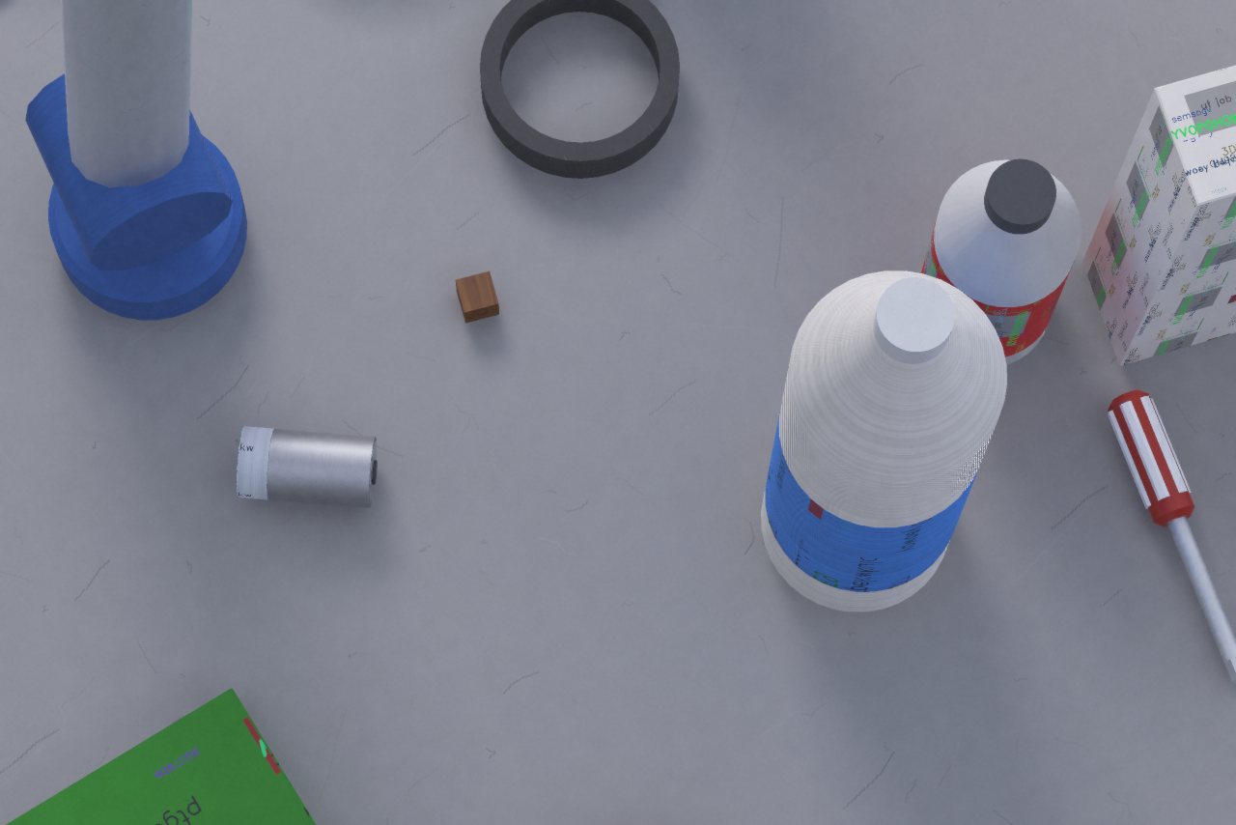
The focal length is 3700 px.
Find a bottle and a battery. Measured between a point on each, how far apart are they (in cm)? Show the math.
Bottle: pixel (1007, 246), depth ≈ 161.4 cm
Battery: pixel (306, 467), depth ≈ 168.6 cm
Offset in the image plane ≈ 32.6 cm
Depth offset = 168.6 − 161.4 = 7.2 cm
Distance = √(offset in the image plane² + depth offset²) = √(32.6² + 7.2²) = 33.4 cm
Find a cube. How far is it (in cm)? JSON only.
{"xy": [477, 297], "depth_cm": 172.6}
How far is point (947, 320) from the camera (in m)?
1.416
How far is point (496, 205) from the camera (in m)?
1.757
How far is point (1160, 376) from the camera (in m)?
1.737
